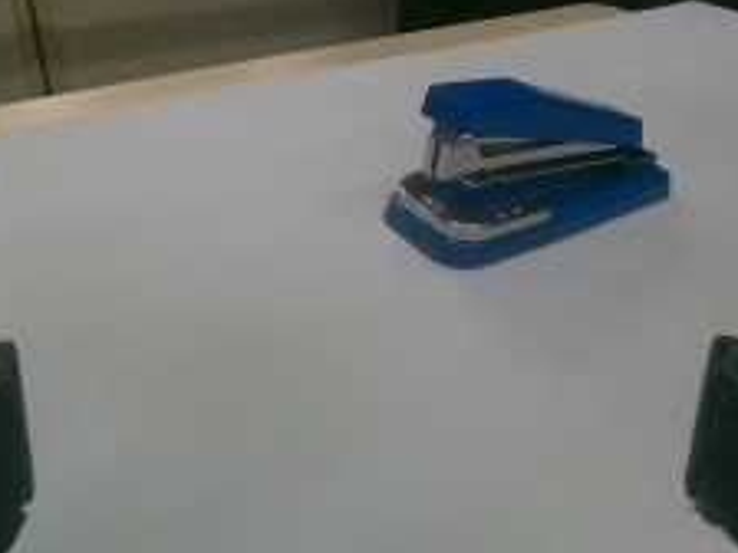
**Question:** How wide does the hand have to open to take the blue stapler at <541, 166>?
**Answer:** The estimated width of the blue stapler at <541, 166> is 6.5 centimeters.

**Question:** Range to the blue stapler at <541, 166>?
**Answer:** The blue stapler at <541, 166> is at a depth of 29.9 centimeters.

